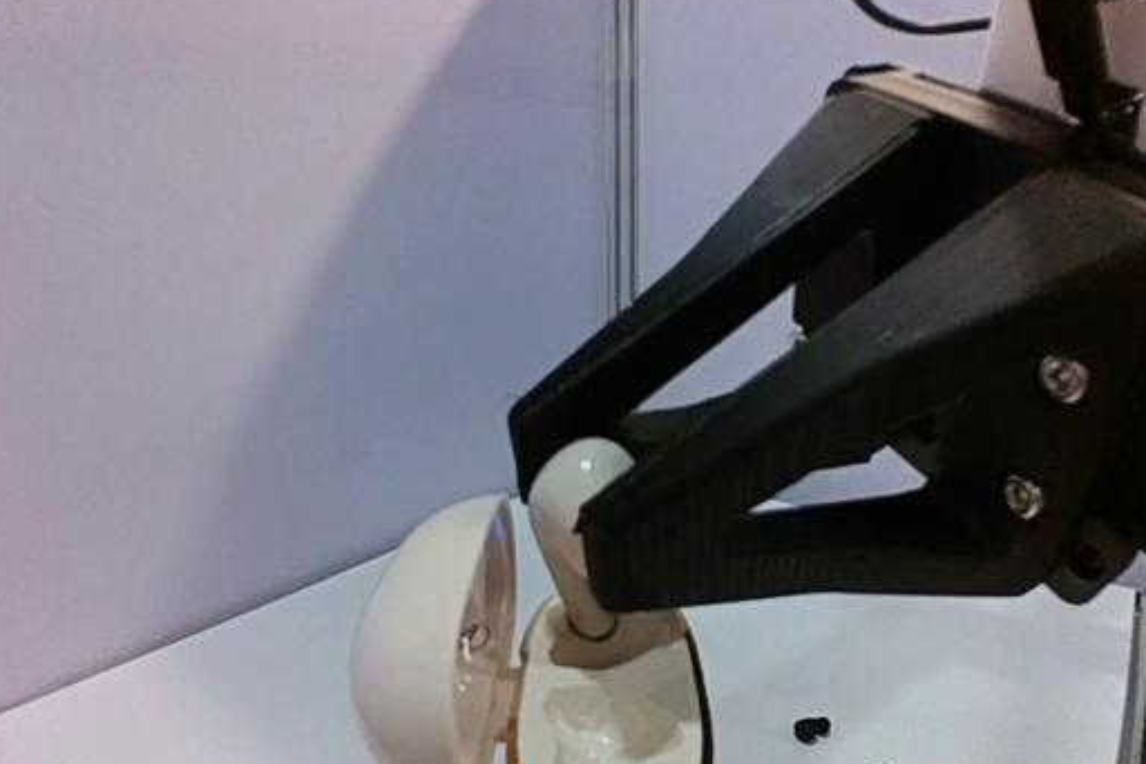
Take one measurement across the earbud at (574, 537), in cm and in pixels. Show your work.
Actual span: about 2.1 cm
Edges: (566, 614), (585, 441)
Apparent span = sqrt((585 - 566)^2 + (614 - 441)^2) = 174 px
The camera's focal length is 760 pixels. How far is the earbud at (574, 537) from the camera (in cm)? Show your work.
Depth = focal length * actual span / apparent span = 760 * 2.1 / 174 = 9.2 cm
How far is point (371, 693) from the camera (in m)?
0.07
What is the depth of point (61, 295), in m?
0.47
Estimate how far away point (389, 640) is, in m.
0.08
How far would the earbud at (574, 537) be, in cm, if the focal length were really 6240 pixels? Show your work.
Depth = focal length * actual span / apparent span = 6240 * 2.1 / 174 = 75.3 cm
